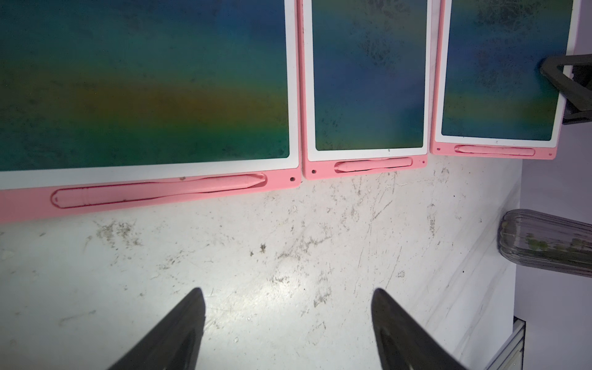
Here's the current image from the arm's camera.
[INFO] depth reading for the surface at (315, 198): 19.8 centimeters
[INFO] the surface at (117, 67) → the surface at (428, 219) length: 35.8 centimeters
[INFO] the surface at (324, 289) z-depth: 21.1 centimeters
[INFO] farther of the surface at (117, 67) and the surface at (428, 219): the surface at (428, 219)
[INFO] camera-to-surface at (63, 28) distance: 11.0 centimeters
